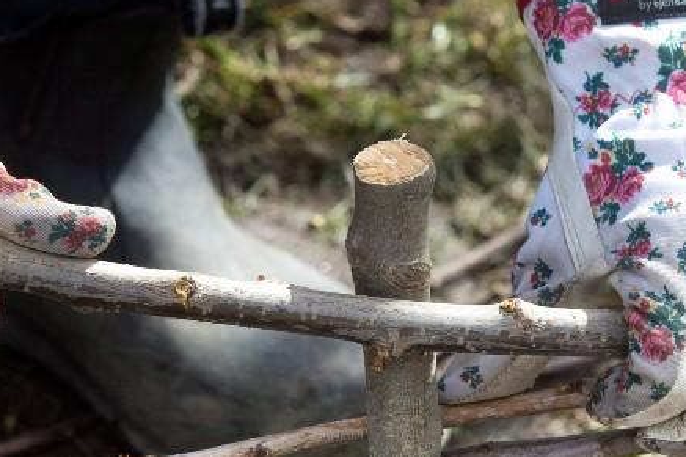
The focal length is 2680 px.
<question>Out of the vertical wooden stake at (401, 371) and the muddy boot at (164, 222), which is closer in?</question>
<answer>Of the vertical wooden stake at (401, 371) and the muddy boot at (164, 222), nearest the camera position is the vertical wooden stake.</answer>
